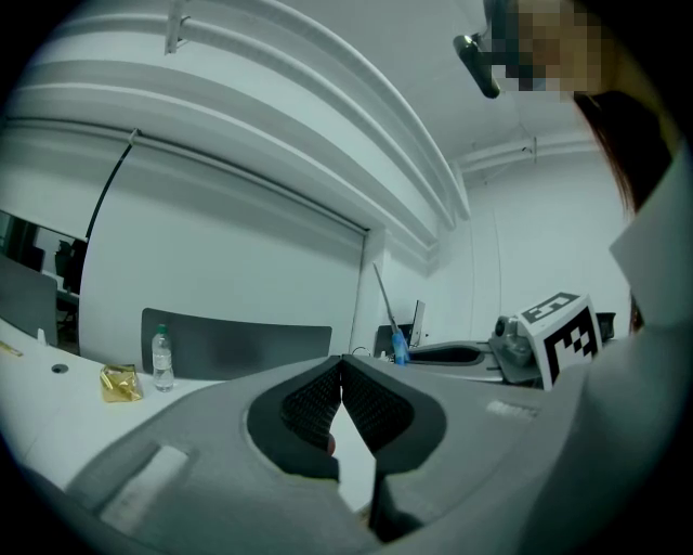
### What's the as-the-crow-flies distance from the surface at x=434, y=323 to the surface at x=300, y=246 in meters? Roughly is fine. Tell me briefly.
Straight line: 1.8 m.

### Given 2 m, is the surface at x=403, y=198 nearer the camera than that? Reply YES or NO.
YES.

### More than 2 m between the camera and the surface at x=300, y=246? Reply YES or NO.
NO.

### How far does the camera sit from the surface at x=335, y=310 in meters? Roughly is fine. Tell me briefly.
Close to 1.2 m.

